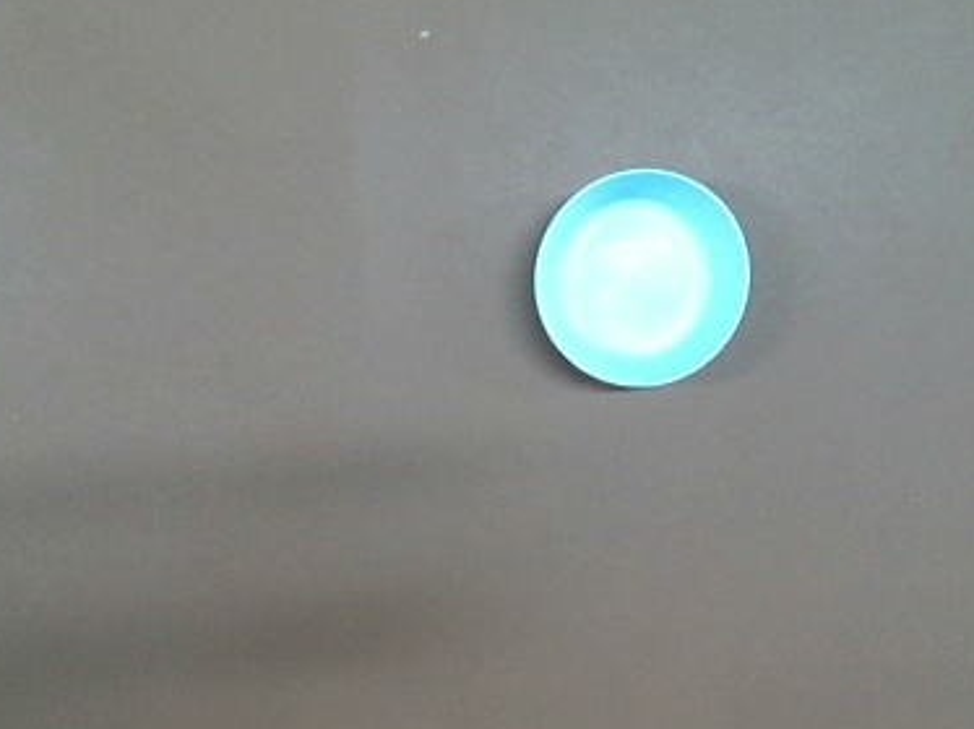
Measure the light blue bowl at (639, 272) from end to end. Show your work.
Real span ≈ 12.4 cm
Opposite edges: (641, 170), (641, 386)
Span in the image = 386 - 170 = 216 px
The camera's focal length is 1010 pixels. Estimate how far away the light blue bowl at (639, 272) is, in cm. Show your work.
Depth = focal length · real span / span in the image = 1010 · 12.4 / 216 = 58.0 cm
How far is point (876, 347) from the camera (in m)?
0.613
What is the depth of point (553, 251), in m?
0.589
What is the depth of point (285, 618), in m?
0.667
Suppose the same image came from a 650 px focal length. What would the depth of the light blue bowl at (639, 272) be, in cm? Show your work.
Depth = focal length · real span / span in the image = 650 · 12.4 / 216 = 37.3 cm
